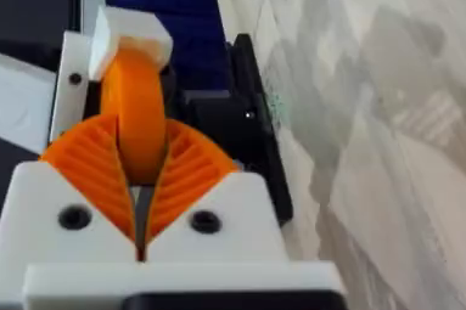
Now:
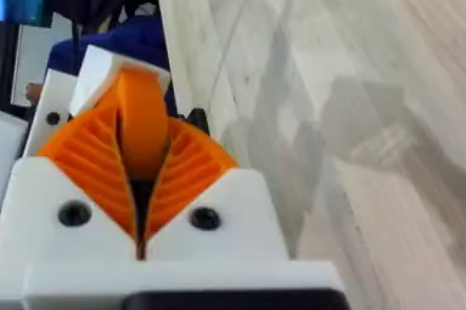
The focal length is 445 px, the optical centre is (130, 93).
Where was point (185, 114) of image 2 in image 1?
[229, 47]
